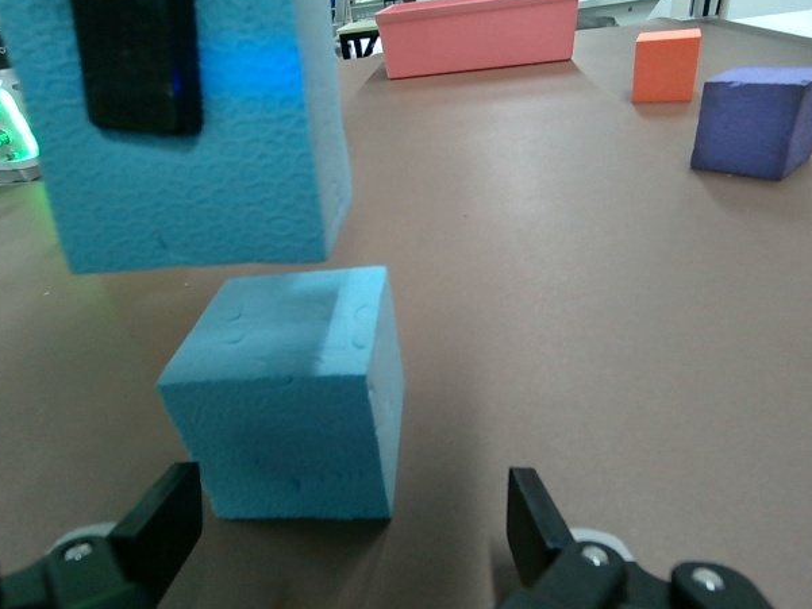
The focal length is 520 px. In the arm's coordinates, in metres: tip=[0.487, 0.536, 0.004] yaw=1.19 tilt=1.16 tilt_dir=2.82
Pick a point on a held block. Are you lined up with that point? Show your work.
Held block: at (230, 164)
Spot straight below the gripper: (359, 477)
Gap right in the picture ≈ -0.011 m
Gap up in the picture ≈ 0.000 m
Picture right, in the arm's axes = (cos(yaw), sin(yaw)) = (cos(1.19), sin(1.19)) = (0.372, 0.928)
Picture up, in the arm's axes = (-sin(yaw), cos(yaw)) = (-0.928, 0.372)
Move = gap right × picture right + gap up × picture up = -0.011 × (0.372, 0.928) + 0.000 × (-0.928, 0.372) = (-0.004, -0.010) m
New position = tip + move = (0.487, 0.536) + (-0.004, -0.010) = (0.483, 0.526) m
Length of the move = √((-0.004)² + (-0.010)²) = 0.011 m
Lined up (within 0.02 m)? 0.011 < 0.02, so yes
